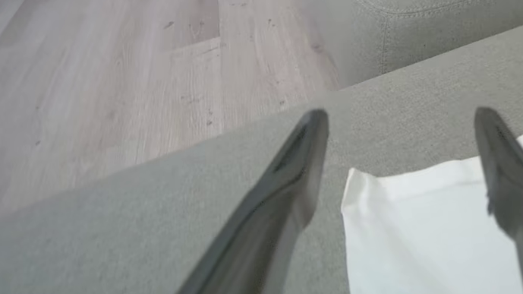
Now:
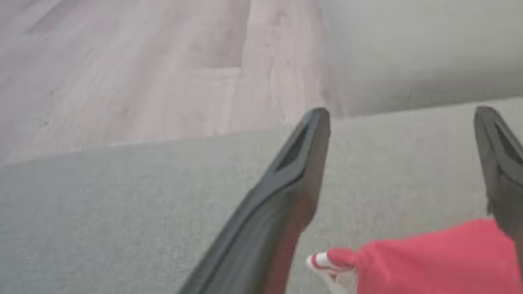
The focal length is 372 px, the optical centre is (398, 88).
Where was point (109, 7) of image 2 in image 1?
[70, 1]
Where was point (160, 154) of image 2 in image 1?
[113, 196]
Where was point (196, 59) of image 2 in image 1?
[173, 37]
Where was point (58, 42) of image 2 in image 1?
[27, 52]
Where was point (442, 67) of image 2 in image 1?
[434, 0]
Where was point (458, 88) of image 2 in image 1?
[457, 22]
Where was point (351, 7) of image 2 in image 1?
out of view
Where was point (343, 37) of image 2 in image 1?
out of view
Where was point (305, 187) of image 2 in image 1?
on the gripper
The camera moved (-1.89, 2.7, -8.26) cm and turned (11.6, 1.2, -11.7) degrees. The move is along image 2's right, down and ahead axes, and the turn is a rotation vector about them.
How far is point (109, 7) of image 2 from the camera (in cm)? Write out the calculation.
Same point in image 1: (70, 1)
Lens distortion: too large to triangulate
Depth ≈ 139.2 cm
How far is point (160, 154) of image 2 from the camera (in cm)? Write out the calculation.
Same point in image 1: (113, 196)
Lens distortion: too large to triangulate
Depth ≈ 32.8 cm
